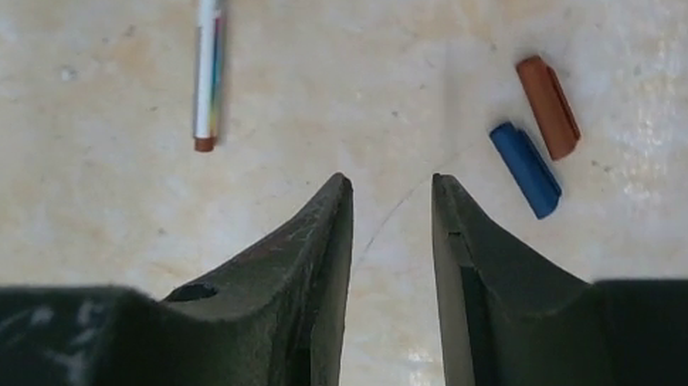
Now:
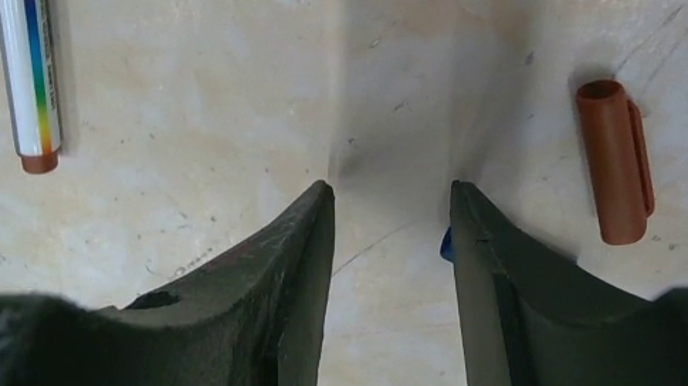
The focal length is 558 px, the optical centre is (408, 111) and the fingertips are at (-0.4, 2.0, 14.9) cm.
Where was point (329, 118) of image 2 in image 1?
[380, 99]
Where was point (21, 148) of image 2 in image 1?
[197, 131]
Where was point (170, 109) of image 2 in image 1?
[286, 104]
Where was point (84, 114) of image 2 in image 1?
[233, 113]
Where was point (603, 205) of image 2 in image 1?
[545, 131]
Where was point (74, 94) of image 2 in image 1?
[229, 100]
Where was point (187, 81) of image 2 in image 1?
[297, 84]
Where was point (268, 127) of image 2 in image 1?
[344, 109]
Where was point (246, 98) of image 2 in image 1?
[331, 92]
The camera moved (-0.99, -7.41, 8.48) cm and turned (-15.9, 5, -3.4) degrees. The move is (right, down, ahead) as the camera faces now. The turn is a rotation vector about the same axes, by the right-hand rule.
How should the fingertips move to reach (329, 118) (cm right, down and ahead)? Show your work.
Same point in image 1: (380, 99)
Lens distortion: small
Without the rotation = (380, 99) rotated by (15.9, -5, 3.4) degrees = (334, -65)
Disparity in y = -65 - 118 = -183 px
Pixels from centre = -65 - 111 = -176 px
Depth = (focal length * move down - pixels from centre * move ahead) / disparity = (558 * (-7.41) - (-176) * 8.48) / (-183) = (-4134.78 - (-1492.48)) / (-183) = -2642.3 / (-183) = 14.4 cm
Right of the camera = (x - centre x) * depth / focal length = (329 - 408) * 14.4 / 558 = -2.0 cm
Down from the camera = (y - centre y) * depth / focal length = (118 - 111) * 14.4 / 558 = 0.2 cm
Offset = (right, down, depth) - fingertips = (-2.0, 0.2, 14.4) - (-0.4, 2.0, 14.9) = (-1.6, -1.8, -0.5) cm
Is that point where the fingertips would close? maybe
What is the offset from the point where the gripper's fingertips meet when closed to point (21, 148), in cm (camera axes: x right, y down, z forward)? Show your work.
Same point in image 1: (197, 131)
Lens distortion: small
Without the rotation = (197, 131) rotated by (15.9, -5, 3.4) degrees = (135, -44)
Disparity in y = -44 - 148 = -192 px
Pixels from centre = -44 - 111 = -155 px
Depth = (focal length * move down - pixels from centre * move ahead) / disparity = (558 * (-7.41) - (-155) * 8.48) / (-192) = (-4134.78 - (-1314.4)) / (-192) = -2820.38 / (-192) = 14.7 cm
Right of the camera = (x - centre x) * depth / focal length = (21 - 408) * 14.7 / 558 = -10.2 cm
Down from the camera = (y - centre y) * depth / focal length = (148 - 111) * 14.7 / 558 = 1.0 cm
Offset = (right, down, depth) - fingertips = (-10.2, 1.0, 14.7) - (-0.4, 2.0, 14.9) = (-9.8, -1.0, -0.2) cm
Is that point where the fingertips would close? no
